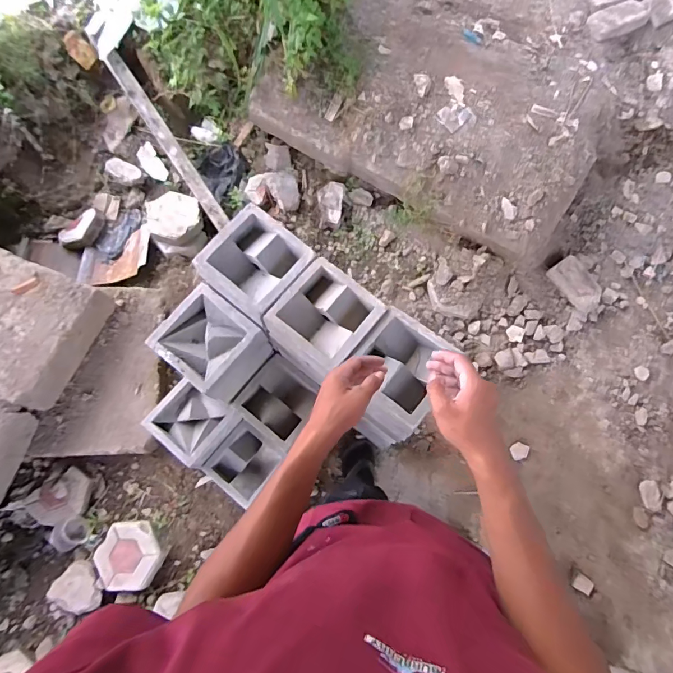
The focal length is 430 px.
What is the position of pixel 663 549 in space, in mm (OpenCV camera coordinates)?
(1068, 695, 1390)

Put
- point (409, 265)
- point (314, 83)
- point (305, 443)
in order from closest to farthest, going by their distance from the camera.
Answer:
point (305, 443), point (314, 83), point (409, 265)

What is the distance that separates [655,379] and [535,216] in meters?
0.74

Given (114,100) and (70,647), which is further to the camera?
(114,100)

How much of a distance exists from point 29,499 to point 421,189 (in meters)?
1.70

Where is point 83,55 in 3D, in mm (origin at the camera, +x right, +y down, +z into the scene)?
(-992, -1102, 1672)

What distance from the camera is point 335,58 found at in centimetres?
144.7

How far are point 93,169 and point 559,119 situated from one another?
1.81 meters

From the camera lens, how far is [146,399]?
148.1cm

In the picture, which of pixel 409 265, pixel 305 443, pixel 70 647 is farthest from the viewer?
pixel 409 265

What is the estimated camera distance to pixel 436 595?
0.34 metres

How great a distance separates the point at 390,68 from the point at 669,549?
185.6 cm

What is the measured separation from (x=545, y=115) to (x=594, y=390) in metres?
0.99

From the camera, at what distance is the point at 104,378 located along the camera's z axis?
147.3cm

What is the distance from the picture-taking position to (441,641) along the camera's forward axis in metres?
0.27

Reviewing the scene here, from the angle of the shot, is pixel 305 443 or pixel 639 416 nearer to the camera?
pixel 305 443

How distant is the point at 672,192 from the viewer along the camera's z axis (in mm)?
1626

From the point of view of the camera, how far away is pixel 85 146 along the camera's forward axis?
5.960ft

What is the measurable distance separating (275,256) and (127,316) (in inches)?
31.95

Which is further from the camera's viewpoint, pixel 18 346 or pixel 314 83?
pixel 314 83

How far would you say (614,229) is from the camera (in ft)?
5.42

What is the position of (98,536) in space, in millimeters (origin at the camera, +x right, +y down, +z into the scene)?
(-795, 668, 1422)

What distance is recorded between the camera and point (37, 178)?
177.2 centimetres
